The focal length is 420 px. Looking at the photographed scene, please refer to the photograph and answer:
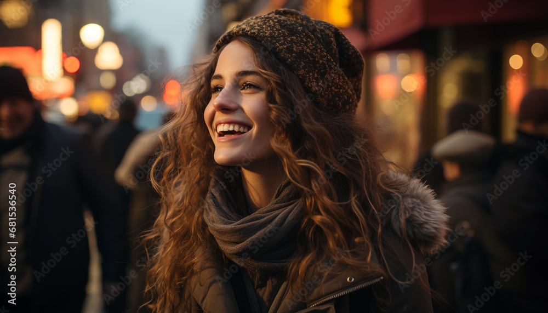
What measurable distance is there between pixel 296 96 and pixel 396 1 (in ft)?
17.2

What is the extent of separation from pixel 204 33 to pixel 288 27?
163 ft

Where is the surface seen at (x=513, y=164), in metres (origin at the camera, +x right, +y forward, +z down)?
(1.95, 3.40, 0.06)

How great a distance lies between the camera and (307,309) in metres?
1.84

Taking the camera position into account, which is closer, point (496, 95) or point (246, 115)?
point (246, 115)

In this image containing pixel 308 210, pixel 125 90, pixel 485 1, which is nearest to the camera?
pixel 308 210

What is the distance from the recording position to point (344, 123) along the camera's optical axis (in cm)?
220

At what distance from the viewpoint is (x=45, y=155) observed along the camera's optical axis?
10.6ft

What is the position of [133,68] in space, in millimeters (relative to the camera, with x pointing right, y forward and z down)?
(-18108, 54156, -11410)

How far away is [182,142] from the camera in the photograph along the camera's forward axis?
2.62 m

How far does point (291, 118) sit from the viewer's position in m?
2.10

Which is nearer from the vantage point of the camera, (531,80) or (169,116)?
(169,116)

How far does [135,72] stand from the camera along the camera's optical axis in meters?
51.0

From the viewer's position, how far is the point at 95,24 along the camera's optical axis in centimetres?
1072

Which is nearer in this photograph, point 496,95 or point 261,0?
point 496,95

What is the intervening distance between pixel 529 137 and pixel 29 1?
1059 inches

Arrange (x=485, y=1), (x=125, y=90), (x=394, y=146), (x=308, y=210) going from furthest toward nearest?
(x=125, y=90) > (x=485, y=1) > (x=394, y=146) > (x=308, y=210)

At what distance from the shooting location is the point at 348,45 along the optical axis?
233 centimetres

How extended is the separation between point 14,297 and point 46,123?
135cm

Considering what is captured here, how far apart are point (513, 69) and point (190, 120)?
5.79 meters

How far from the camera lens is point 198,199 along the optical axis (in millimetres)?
2473

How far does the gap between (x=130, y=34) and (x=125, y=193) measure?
51.4 metres

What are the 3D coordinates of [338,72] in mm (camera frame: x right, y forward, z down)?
(341, 2201, -441)
